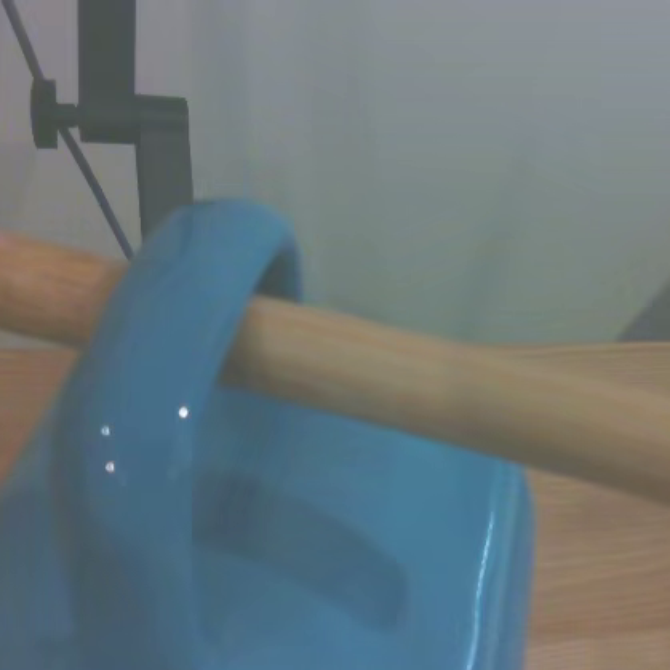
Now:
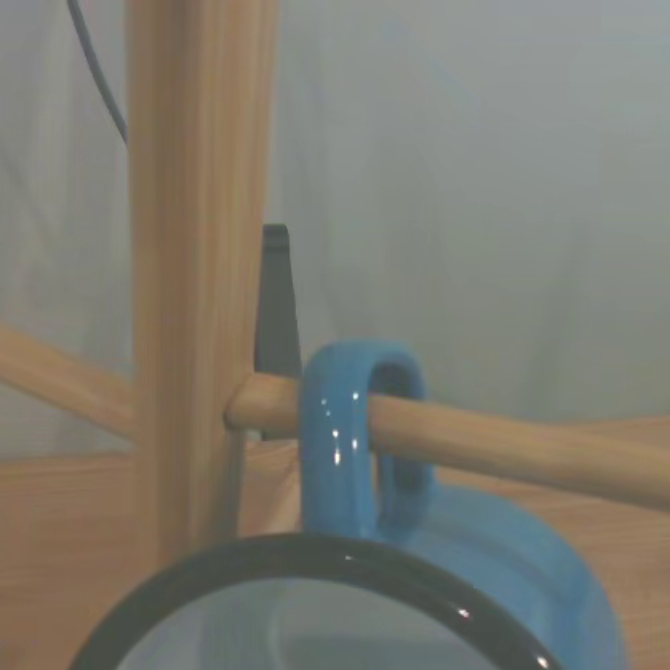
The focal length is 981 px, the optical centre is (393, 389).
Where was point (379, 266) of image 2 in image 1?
[304, 161]
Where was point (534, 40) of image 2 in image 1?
out of view
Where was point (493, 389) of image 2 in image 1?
[424, 306]
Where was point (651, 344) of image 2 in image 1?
[595, 267]
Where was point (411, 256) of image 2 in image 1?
[341, 152]
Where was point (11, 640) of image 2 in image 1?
out of view
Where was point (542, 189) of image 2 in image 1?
[489, 86]
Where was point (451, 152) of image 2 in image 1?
[389, 35]
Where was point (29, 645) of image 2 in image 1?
out of view
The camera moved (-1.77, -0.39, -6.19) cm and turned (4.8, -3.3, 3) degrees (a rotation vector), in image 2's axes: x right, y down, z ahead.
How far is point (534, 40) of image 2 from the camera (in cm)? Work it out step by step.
In image 1: out of view, so can't triangulate
Estimated depth ≈ 68.5 cm
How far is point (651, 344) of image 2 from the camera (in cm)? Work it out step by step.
In image 1: (595, 267)
Lens distortion: small
Corrected for the turn = (595, 267) rotated by (-4.8, 3.3, -3) degrees = (648, 337)
Shift in y = 337 - 344 = -7 px, too small to triangulate
Estimated depth ≈ 91.4 cm
